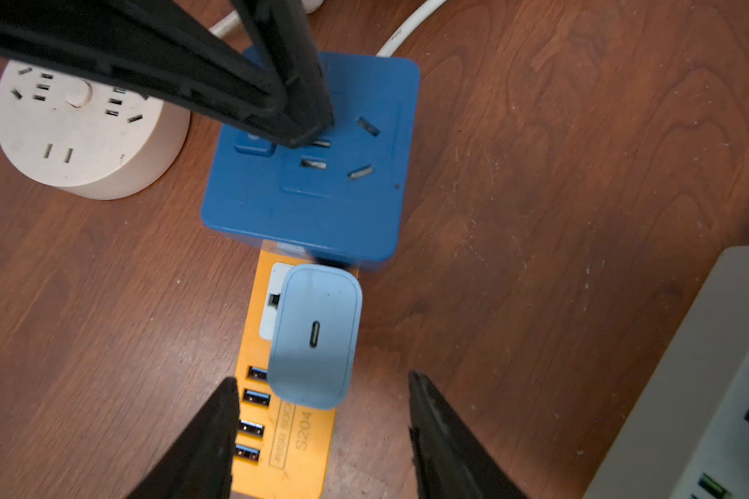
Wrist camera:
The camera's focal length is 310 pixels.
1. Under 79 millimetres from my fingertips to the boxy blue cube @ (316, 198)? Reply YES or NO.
YES
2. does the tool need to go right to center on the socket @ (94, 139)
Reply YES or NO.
NO
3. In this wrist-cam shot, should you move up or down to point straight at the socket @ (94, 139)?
Up
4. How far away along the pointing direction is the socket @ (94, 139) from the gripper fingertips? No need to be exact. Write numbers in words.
One hundred one millimetres
